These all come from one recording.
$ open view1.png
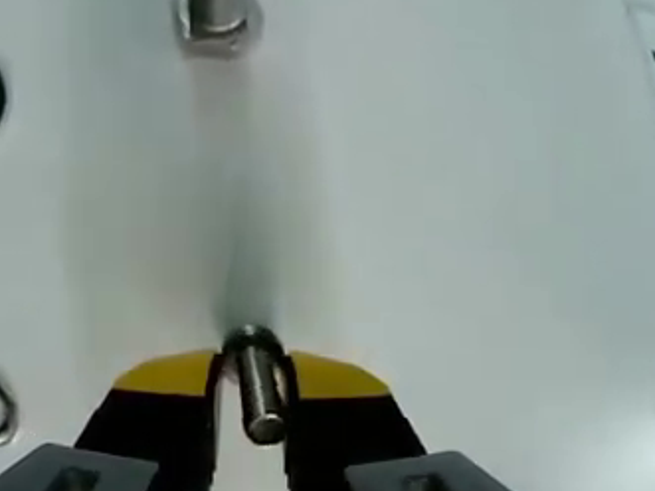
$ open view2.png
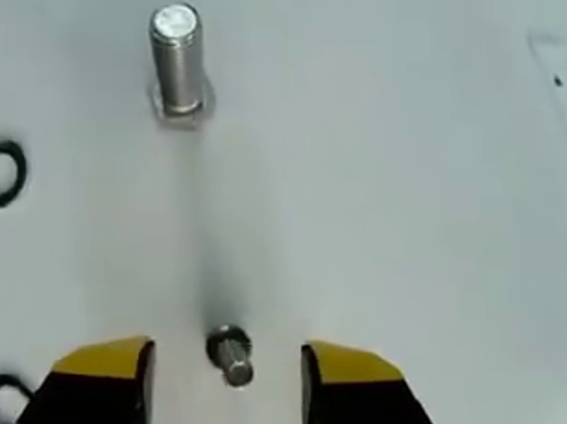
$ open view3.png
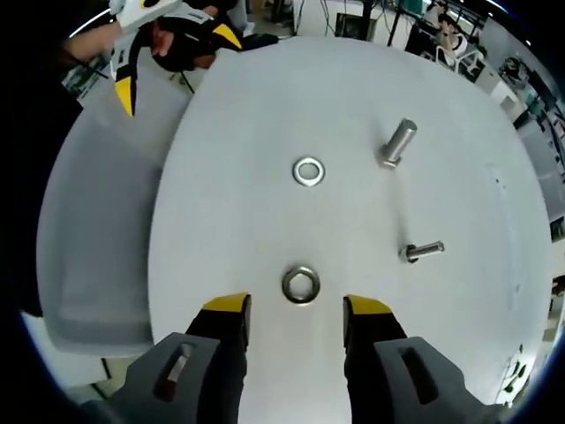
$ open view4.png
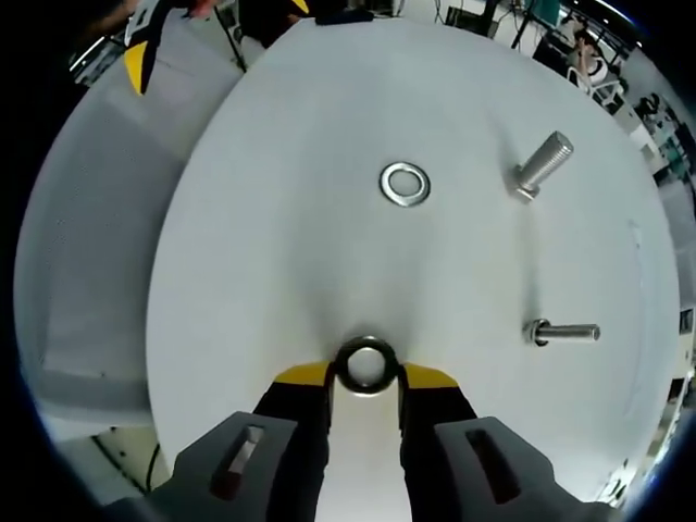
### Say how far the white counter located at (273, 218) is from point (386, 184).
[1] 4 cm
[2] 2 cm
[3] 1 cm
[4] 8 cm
[4]

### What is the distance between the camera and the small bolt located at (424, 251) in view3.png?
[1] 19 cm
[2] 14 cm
[2]

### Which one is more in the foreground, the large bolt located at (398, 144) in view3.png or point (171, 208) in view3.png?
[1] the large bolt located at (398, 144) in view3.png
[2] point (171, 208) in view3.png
[1]

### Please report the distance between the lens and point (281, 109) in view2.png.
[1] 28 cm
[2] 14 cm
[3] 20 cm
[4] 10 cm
[3]

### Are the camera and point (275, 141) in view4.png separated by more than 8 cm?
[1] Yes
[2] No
[1]

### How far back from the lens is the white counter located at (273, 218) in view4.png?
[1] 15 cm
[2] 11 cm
[1]

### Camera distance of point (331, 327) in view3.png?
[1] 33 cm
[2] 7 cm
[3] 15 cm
[3]

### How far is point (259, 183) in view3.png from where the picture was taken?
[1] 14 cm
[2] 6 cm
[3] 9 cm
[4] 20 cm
[4]

